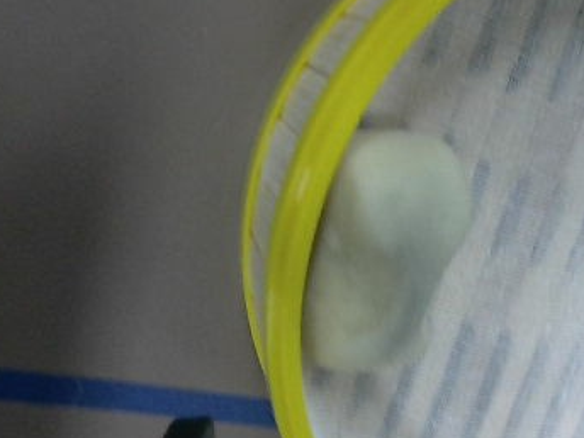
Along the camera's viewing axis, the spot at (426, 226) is 207 mm out.
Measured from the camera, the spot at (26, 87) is 225 mm away.
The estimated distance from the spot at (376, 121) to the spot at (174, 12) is 67 mm.
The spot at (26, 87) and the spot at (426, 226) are 117 mm apart.
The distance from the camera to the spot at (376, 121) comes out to 211 mm.
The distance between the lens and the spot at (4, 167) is 231 mm.
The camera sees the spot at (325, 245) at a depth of 198 mm.
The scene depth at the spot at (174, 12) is 226 mm.
